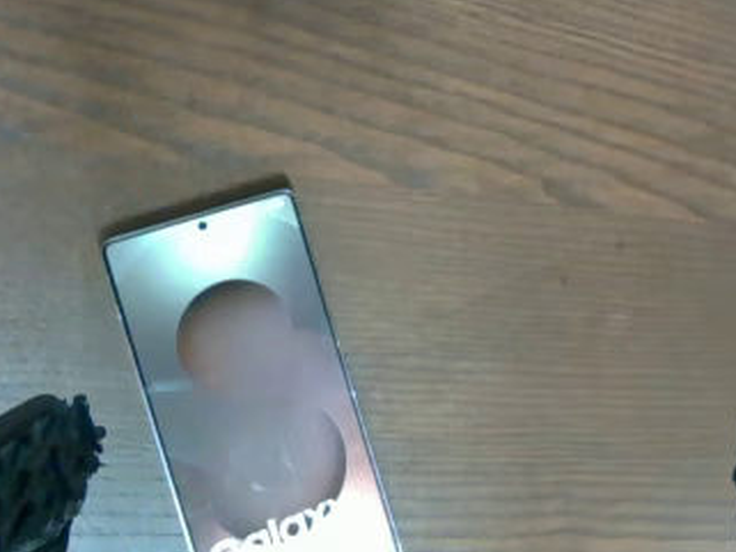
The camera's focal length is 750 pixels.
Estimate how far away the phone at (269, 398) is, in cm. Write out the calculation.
Actual size ≈ 7.5 cm
Opposite edges: (156, 433), (347, 375)
Apparent size = √((347 − 156)² + (433 − 375)²) = 200 px
Depth = focal length × actual size / apparent size = 750 × 7.5 / 200 = 28.1 cm
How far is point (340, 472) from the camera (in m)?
0.300
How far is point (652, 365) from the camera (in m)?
0.380
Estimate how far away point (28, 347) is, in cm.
26.9
